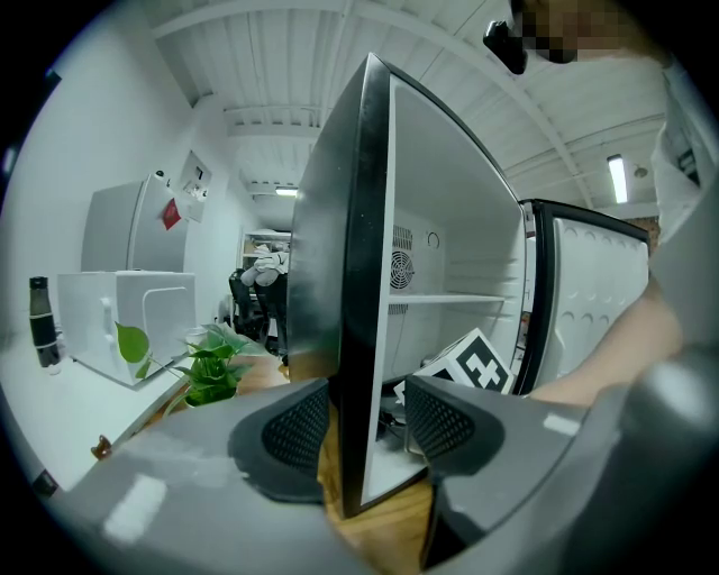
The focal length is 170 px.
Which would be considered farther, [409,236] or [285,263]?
[285,263]

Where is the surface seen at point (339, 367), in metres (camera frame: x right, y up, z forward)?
(-0.016, -0.045, 0.096)

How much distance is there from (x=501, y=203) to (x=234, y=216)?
347.1 cm

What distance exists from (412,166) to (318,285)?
0.227 metres

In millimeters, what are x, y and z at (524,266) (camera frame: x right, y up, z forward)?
(331, 54, 280)

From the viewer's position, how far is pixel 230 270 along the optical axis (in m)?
2.500

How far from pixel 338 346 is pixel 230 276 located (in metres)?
2.695

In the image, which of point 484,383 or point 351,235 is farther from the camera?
point 484,383

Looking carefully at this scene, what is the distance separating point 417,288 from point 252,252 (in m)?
3.585

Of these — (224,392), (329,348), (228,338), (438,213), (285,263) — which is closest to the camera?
(329,348)

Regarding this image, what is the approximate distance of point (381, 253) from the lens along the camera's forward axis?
89mm

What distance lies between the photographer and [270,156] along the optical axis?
6.821 ft

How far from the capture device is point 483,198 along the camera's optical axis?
0.258 m

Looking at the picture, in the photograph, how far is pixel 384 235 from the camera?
0.090 meters

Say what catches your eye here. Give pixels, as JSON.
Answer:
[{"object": "green plant", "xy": [208, 365]}]

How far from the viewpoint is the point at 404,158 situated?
0.633 feet

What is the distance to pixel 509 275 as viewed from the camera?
305mm

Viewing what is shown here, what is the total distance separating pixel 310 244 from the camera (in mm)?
123
